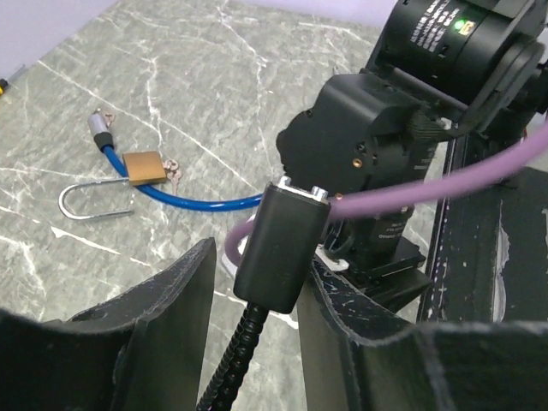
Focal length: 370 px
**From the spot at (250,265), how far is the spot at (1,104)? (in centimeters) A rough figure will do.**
68 cm

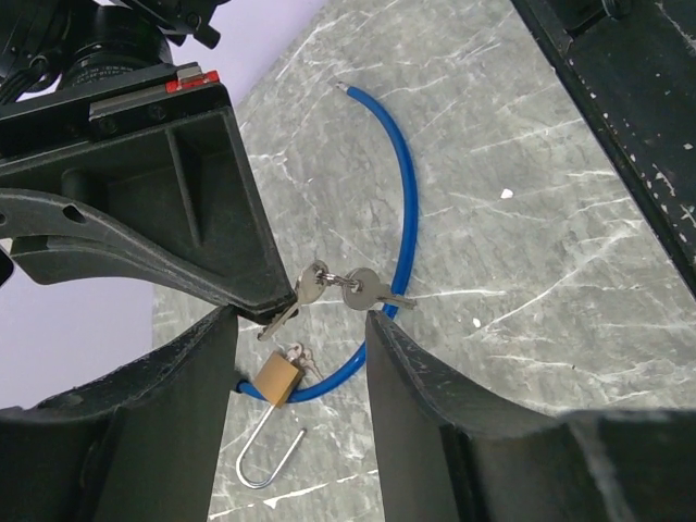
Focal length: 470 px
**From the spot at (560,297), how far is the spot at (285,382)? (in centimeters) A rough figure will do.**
28 cm

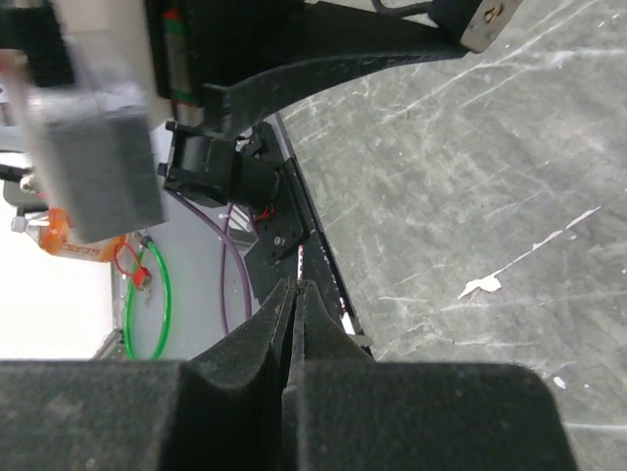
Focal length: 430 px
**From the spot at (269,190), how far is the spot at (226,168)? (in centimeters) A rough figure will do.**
8 cm

